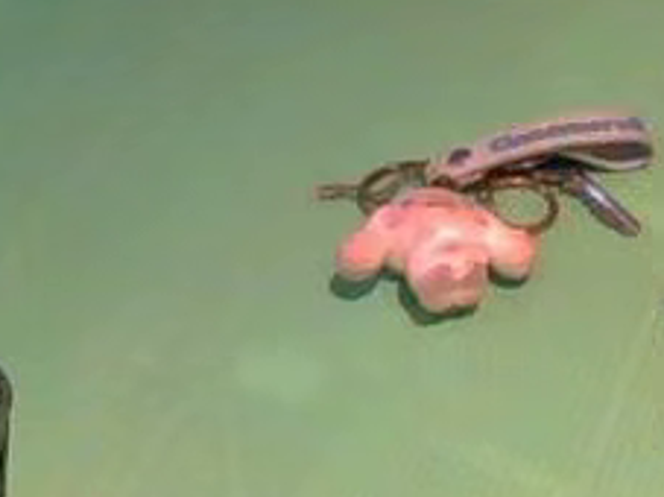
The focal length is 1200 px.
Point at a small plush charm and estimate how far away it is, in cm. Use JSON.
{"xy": [437, 238], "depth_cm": 32.7}
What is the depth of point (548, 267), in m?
0.333
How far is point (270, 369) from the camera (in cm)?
32.1
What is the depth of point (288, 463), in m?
0.302
